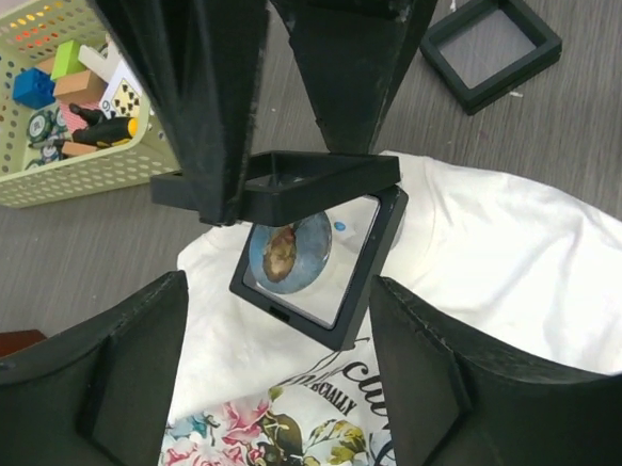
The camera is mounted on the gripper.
### Estimate how far from the lens pixel (307,258) is. In centimeters, please. Leave out the unit.
19.4

### At what distance from the camera does pixel (608,42) appear, in centimeters? Leave out the unit.
31.2

### Need depth of pixel (221,451) from the camera. In centimeters, please. Leave out the unit.
33.2

### At what distance from the camera does pixel (479,218) appear, in centimeters? Leave out the unit.
30.6

### Based on this photo, what's the distance between pixel (307,258) and pixel (49,306), in centimeters? Leave out the unit.
39.1

### How much is the distance from pixel (608,42) to pixel (479,218), in centimeters? Leave out the unit.
14.6

